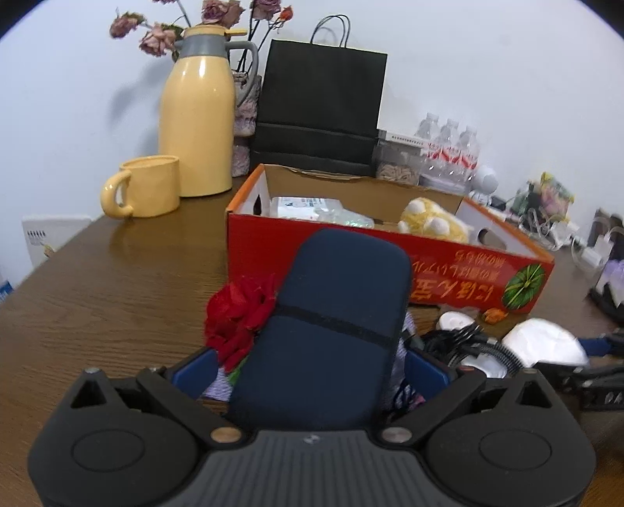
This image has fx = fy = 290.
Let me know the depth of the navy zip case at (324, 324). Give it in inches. Seen from the camera, the navy zip case at (324, 324) lies at a depth of 5.6 in.
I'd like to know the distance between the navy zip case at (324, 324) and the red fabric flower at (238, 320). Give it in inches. Going straight from the navy zip case at (324, 324) to the red fabric flower at (238, 320) covers 1.8 in.
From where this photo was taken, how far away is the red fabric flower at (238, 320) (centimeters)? From the lens, the red fabric flower at (238, 320) is about 14.7 cm away.
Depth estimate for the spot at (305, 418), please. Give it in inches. The spot at (305, 418) has a depth from the camera of 4.7 in.
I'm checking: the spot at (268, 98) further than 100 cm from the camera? No
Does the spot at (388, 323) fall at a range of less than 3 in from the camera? No
